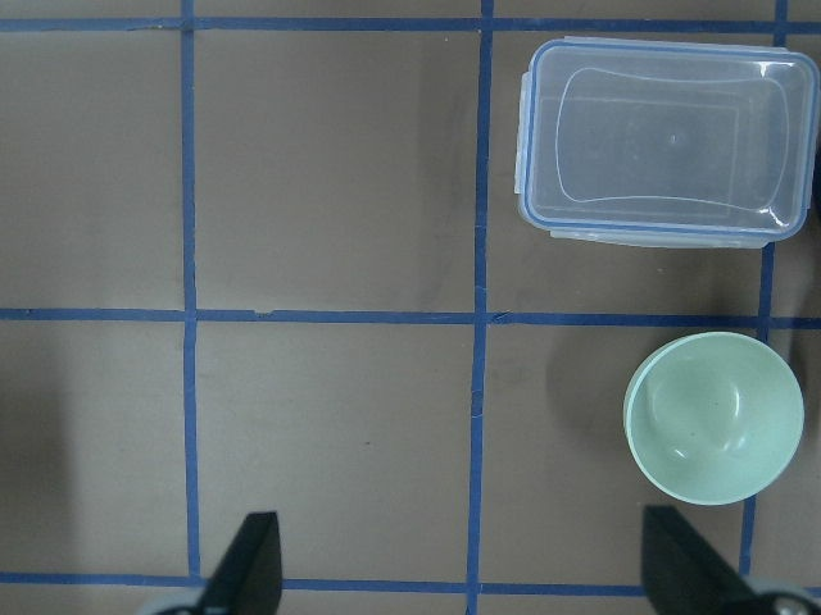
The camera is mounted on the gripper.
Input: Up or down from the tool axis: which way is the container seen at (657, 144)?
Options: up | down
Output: up
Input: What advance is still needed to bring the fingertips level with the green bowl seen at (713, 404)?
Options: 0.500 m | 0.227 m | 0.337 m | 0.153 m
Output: 0.337 m
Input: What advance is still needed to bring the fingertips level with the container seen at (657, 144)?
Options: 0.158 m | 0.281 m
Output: 0.281 m
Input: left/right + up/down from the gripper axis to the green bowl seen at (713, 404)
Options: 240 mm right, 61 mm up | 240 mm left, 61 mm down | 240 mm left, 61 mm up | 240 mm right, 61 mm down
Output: 240 mm right, 61 mm down
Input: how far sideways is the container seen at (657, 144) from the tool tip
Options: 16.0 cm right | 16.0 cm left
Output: 16.0 cm right
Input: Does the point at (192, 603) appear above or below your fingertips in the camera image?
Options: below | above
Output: below
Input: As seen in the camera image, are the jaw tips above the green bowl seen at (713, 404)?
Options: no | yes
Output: no
